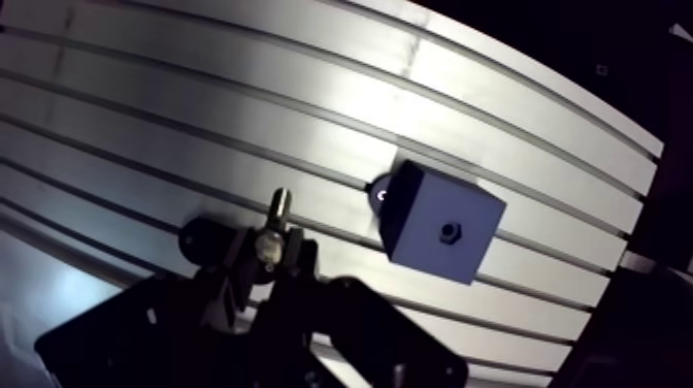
Please compare pixel <603, 68> and the blue block seen at <438, 222> and say which is nearer to the camera.
Answer:
The blue block seen at <438, 222>
Camera-to-pixel <365, 187> range? Round it.
Answer:
15 inches
Measure how much further back pixel <606, 347> is relative to pixel <460, 292>. Round it.
Answer:
49 inches
Tell me the distance from the camera to pixel <416, 178>. Round it.
Answer:
12 inches
